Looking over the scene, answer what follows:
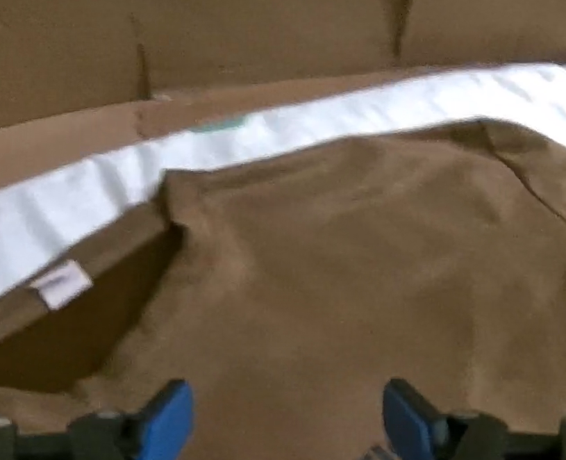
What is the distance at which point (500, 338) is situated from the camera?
23.3 centimetres

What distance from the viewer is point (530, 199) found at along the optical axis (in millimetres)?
292

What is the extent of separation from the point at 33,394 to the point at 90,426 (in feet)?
0.497

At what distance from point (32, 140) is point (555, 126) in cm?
42.4

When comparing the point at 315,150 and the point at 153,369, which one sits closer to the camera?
the point at 153,369

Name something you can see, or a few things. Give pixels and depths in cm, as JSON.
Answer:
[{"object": "brown T-shirt", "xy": [360, 279], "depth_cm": 26.0}]

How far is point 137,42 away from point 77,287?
213mm

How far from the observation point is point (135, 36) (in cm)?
36.9

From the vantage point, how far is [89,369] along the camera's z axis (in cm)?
23.4

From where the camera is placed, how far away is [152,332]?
0.238m

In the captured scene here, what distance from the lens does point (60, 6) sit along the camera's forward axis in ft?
1.077

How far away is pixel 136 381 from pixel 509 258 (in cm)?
20.2

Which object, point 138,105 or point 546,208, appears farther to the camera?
point 138,105

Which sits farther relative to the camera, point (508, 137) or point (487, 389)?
point (508, 137)

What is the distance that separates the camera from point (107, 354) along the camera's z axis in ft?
0.782

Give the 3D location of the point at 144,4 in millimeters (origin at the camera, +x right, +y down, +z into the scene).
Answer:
(-101, -169, 351)

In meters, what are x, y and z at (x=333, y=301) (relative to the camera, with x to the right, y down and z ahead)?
(0.024, 0.035, 0.253)

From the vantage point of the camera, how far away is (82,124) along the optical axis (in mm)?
386
